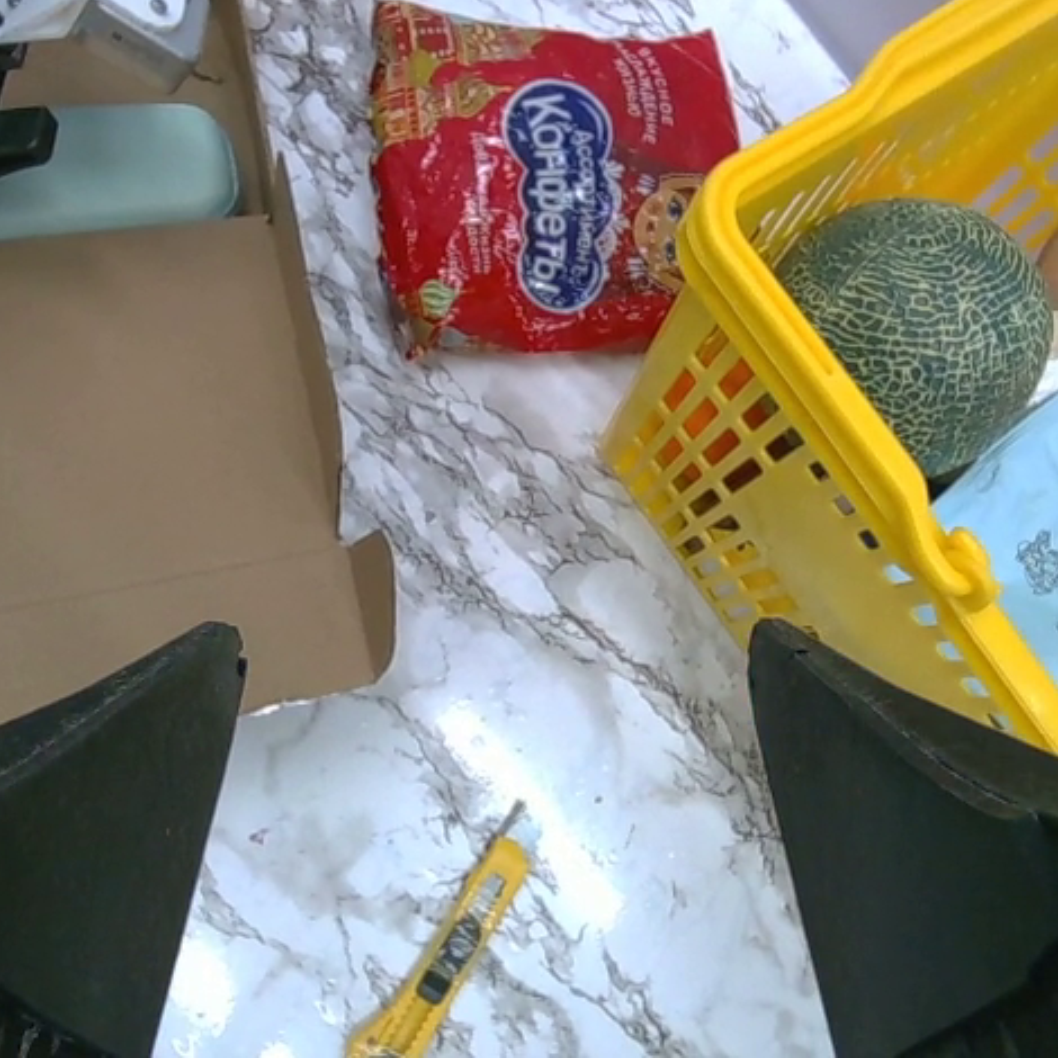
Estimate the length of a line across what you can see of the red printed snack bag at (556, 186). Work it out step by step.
Real size ≈ 17.9 cm
Endpoints: (552, 32), (561, 349)
Apparent size = √((561 - 552)² + (349 - 32)²) = 317 px
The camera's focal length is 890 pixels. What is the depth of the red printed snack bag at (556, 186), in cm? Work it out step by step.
Depth = focal length × real size / apparent size = 890 × 17.9 / 317 = 50.3 cm
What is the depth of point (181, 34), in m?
0.337
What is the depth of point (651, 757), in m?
0.486
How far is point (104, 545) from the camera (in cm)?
37.3
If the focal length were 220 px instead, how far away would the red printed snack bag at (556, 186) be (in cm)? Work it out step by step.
Depth = focal length × real size / apparent size = 220 × 17.9 / 317 = 12.4 cm
